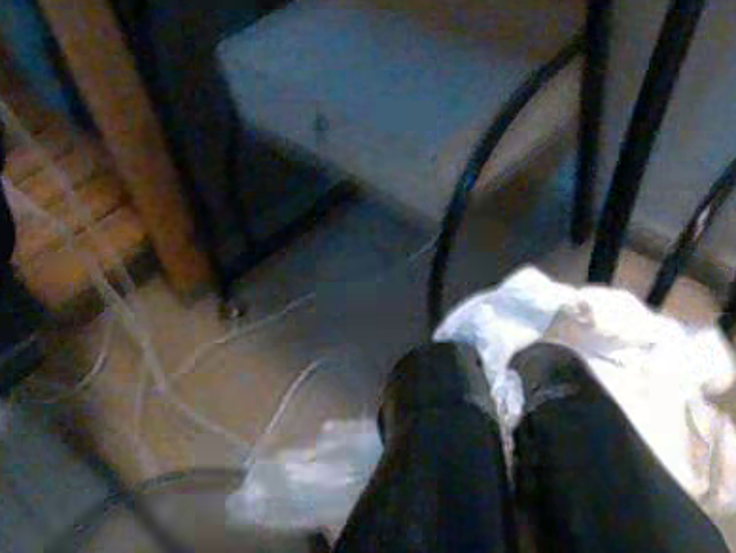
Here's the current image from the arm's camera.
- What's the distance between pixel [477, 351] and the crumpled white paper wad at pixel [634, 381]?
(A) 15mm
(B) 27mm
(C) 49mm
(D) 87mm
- (B)
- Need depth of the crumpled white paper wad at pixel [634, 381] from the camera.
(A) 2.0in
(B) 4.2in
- (B)
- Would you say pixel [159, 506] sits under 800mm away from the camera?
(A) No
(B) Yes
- (B)
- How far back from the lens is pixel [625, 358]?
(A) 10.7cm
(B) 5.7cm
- (A)
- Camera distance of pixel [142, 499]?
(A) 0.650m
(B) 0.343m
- (A)
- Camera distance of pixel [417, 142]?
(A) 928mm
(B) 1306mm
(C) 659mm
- (C)
